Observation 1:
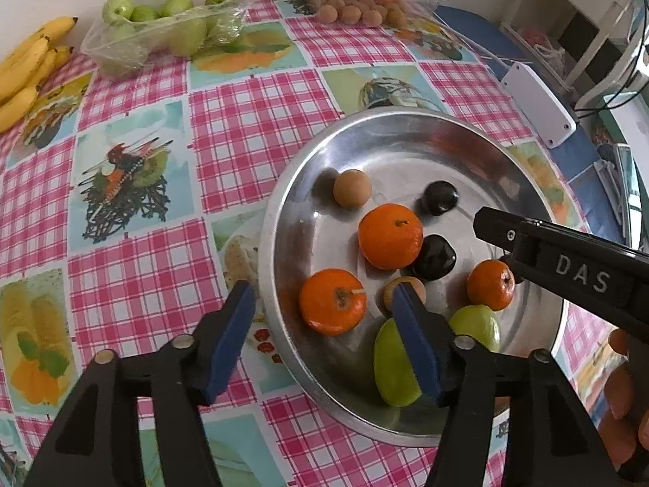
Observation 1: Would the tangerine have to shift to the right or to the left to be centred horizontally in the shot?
left
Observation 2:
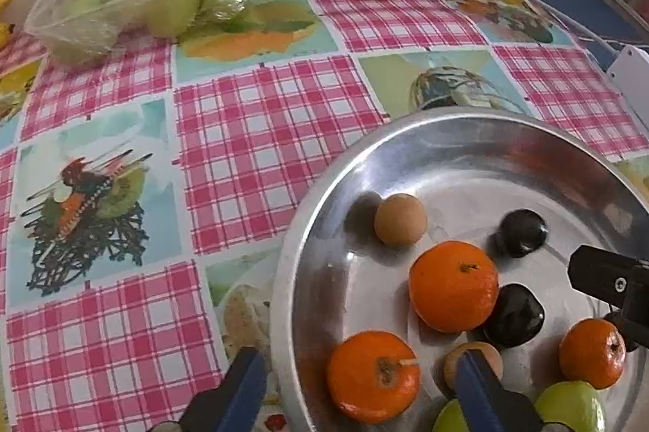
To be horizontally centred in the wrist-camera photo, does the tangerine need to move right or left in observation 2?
left
